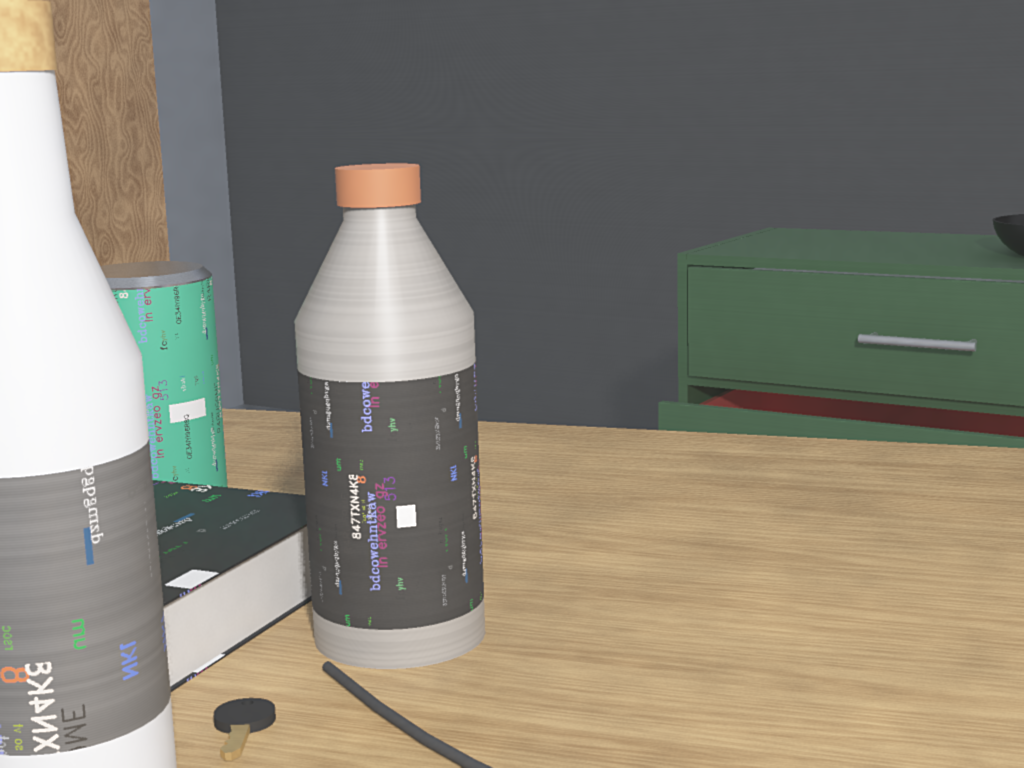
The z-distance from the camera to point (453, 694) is 514mm.
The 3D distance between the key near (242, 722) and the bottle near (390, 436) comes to 108mm.
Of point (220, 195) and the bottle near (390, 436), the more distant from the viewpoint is point (220, 195).
